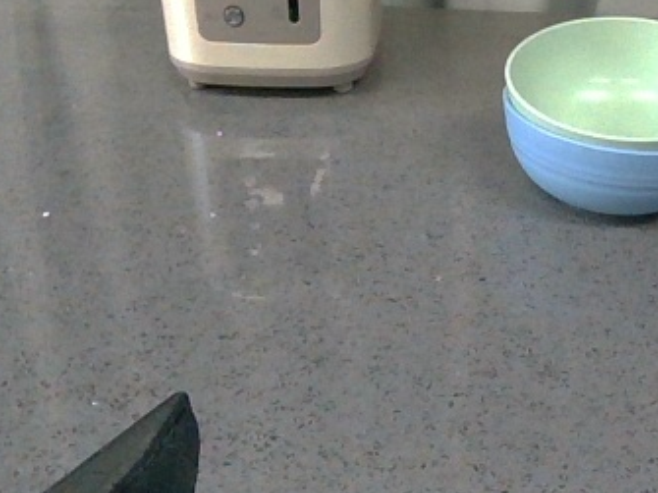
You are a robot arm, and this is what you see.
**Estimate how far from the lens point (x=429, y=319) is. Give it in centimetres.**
35.5 centimetres

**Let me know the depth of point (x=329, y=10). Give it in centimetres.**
54.5 centimetres

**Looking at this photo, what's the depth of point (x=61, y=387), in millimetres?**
329 millimetres

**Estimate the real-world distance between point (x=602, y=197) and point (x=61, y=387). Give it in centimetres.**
27.2 centimetres

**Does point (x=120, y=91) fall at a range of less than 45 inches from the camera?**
Yep

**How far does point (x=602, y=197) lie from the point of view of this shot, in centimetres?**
40.0 centimetres

